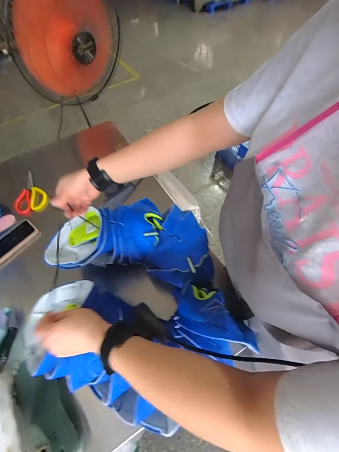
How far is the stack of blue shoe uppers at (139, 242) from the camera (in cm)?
50.6
